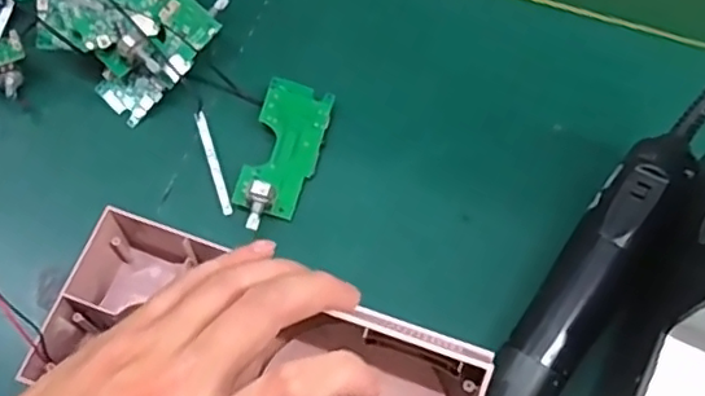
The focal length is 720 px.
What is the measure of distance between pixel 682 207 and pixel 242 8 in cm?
29.5

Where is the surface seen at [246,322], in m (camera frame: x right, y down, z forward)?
(-0.039, 0.046, 0.263)

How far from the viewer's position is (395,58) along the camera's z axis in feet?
1.61

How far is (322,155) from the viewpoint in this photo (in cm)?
44.3

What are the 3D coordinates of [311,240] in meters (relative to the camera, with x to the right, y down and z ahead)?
(-0.025, 0.025, 0.425)

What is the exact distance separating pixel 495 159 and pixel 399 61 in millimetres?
97

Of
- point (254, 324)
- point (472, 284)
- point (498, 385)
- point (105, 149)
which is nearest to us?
point (254, 324)

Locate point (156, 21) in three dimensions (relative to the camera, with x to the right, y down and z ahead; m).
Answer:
(-0.126, -0.112, 0.465)

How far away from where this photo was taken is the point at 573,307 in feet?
1.20

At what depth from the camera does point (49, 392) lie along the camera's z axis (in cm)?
25.4

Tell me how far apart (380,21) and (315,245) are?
171 millimetres

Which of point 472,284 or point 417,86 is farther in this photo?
point 417,86

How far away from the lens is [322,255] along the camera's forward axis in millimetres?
424

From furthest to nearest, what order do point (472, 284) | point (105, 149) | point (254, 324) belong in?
point (105, 149), point (472, 284), point (254, 324)

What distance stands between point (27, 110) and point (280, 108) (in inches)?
6.51

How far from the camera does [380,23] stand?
502mm

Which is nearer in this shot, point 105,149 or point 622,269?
point 622,269

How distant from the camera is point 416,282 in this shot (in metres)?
0.42

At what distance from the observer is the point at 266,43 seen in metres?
0.48

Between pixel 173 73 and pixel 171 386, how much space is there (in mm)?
257

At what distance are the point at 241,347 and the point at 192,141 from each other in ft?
0.68

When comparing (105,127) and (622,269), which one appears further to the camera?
(105,127)

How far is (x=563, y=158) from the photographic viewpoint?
43.7cm
